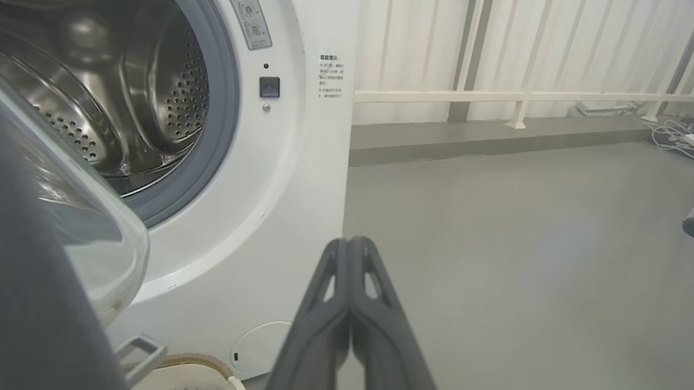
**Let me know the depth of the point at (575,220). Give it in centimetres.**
116.6 centimetres

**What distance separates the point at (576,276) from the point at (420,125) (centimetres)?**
90.2 centimetres

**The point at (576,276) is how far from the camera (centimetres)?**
91.7 centimetres

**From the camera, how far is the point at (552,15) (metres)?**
1.430 metres

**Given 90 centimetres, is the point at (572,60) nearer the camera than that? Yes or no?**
No

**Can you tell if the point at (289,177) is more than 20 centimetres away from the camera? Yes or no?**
Yes

